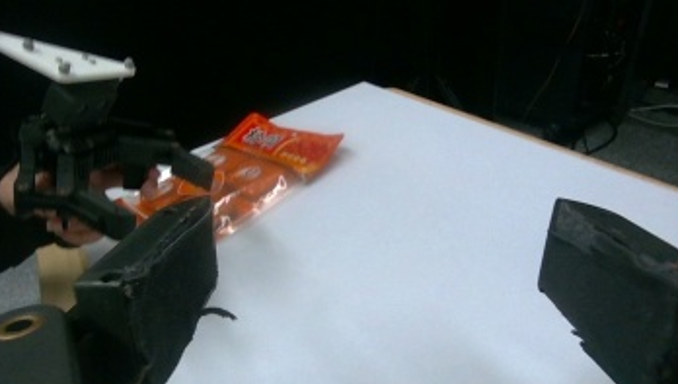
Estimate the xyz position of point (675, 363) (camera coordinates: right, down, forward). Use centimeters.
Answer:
(5.1, 2.6, 6.3)

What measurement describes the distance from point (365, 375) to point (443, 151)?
0.318 m

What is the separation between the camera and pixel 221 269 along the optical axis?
40.4 cm

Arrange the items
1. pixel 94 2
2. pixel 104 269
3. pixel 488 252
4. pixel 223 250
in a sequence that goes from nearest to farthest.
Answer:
1. pixel 104 269
2. pixel 488 252
3. pixel 223 250
4. pixel 94 2

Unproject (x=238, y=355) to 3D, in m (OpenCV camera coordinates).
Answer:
(-0.077, 0.126, 0.321)

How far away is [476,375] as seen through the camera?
0.928 ft

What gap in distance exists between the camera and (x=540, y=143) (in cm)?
51.4

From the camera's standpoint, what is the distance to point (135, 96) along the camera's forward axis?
108.8cm

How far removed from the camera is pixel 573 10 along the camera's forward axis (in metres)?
1.344

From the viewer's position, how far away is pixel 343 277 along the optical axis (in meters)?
0.374

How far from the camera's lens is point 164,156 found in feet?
1.149

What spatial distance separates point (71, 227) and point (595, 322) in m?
0.337

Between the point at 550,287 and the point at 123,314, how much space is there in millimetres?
83

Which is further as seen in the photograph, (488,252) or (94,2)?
(94,2)

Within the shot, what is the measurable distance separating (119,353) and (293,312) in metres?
0.296

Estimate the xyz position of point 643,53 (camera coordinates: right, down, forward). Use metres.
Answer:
(1.000, -0.453, 1.395)

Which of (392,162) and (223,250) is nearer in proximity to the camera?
(223,250)

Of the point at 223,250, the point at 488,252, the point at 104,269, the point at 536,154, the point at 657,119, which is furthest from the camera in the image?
the point at 657,119

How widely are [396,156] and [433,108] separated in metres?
0.147

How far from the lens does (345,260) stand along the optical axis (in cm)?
39.2

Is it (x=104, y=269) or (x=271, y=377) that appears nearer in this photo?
(x=104, y=269)

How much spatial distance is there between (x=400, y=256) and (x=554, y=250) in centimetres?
30.2

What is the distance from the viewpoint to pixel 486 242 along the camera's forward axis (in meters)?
0.387
